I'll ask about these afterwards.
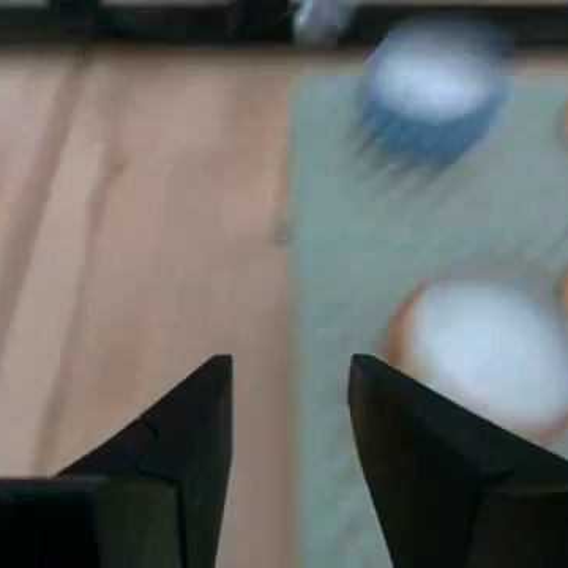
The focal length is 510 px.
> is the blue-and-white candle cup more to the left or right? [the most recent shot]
right
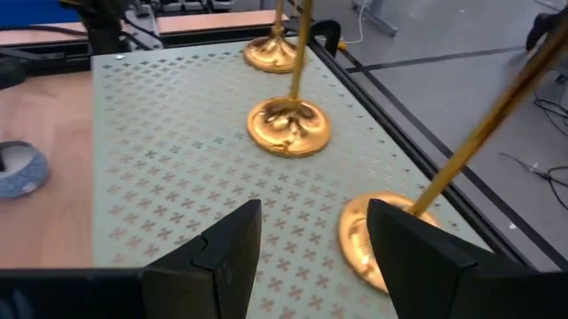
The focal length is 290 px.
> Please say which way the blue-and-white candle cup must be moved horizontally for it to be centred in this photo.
right
